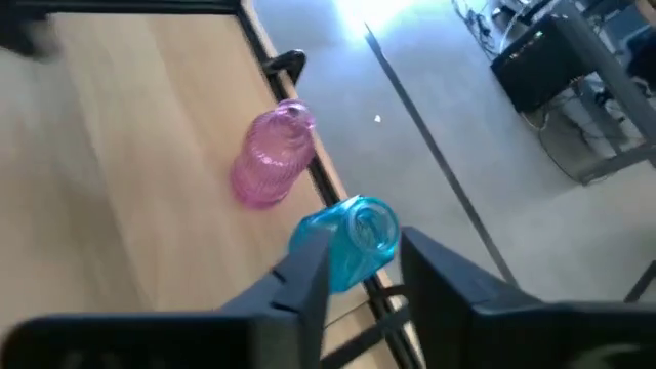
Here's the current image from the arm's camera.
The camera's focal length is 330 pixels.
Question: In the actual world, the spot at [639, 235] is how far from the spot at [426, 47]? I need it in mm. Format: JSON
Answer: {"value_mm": 2243}

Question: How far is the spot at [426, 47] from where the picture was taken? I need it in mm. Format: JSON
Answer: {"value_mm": 2372}

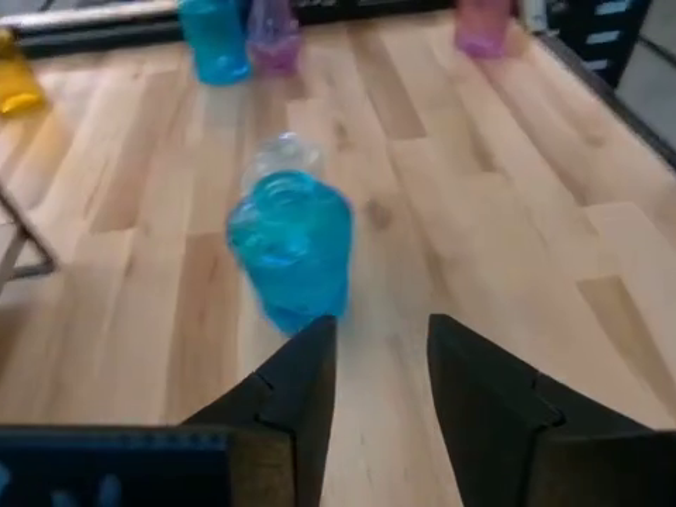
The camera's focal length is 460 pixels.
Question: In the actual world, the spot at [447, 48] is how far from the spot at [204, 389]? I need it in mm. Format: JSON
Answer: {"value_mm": 490}

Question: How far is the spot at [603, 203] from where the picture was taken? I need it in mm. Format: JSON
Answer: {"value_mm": 355}

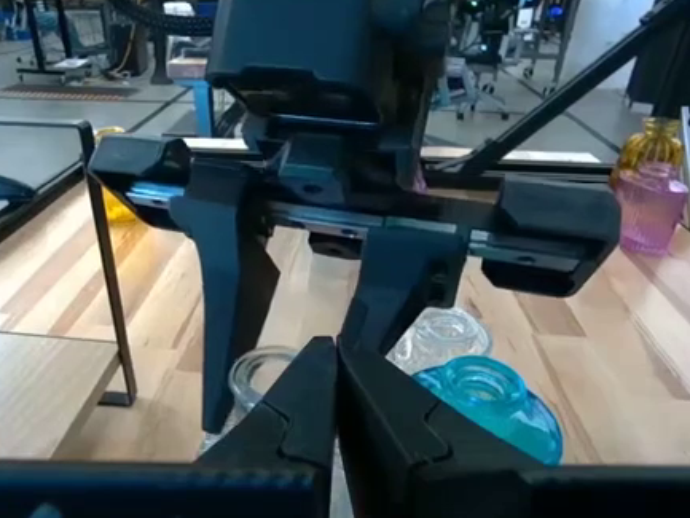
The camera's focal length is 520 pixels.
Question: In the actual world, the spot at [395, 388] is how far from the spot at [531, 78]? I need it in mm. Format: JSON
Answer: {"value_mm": 5426}

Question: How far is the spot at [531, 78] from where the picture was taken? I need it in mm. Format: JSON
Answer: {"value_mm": 4958}

